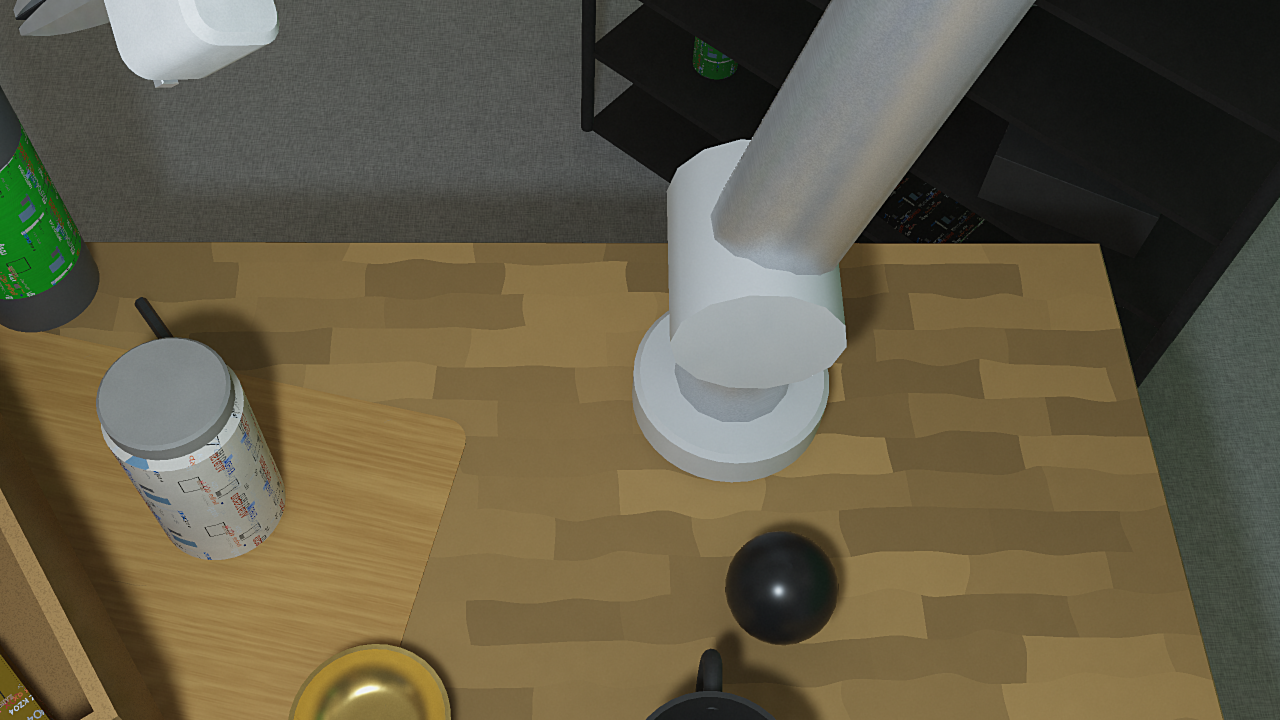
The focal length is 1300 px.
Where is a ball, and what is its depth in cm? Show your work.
Location: (781, 588)
Opposite edges: (781, 531), (781, 644)
Size in pixels = 644 - 531 = 113 px
Physical size ~ 6.4 cm
Depth = focal length * physical size / size in pixels = 1300 * 6.4 / 113 = 73.6 cm
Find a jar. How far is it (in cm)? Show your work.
Location: (191, 447)
Opposite edges: (135, 486), (251, 410)
Size in pixels = sqrt((251 - 135)**2 + (486 - 410)**2) = 139 px
Physical size ~ 7.3 cm
Depth = focal length * physical size / size in pixels = 1300 * 7.3 / 139 = 68.3 cm
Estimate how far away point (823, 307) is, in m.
0.69
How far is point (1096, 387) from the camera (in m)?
0.89
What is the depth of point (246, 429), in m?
0.72
